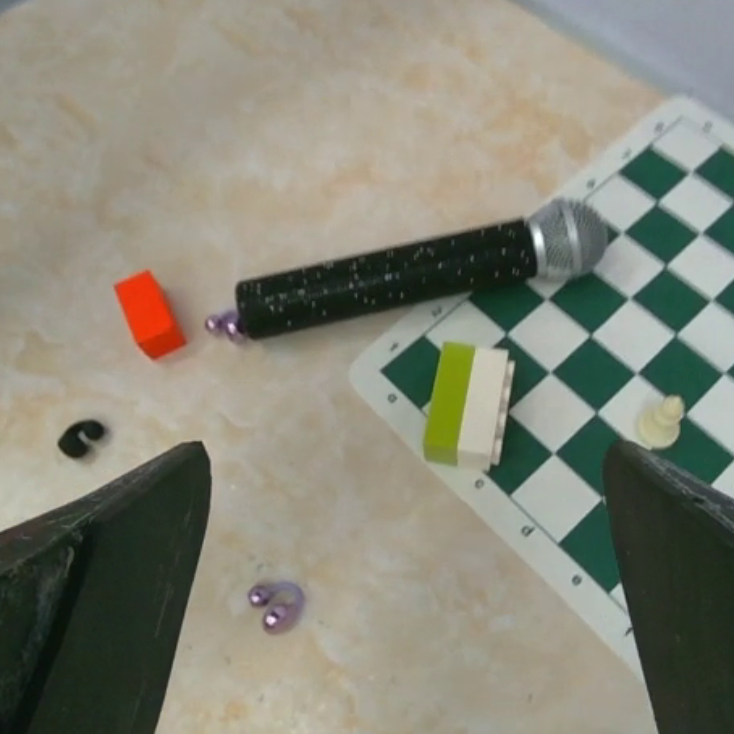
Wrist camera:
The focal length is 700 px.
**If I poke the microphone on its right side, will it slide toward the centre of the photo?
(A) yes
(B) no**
A

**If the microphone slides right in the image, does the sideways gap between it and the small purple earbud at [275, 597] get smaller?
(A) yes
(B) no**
B

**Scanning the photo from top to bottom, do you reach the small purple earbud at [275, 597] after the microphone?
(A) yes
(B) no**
A

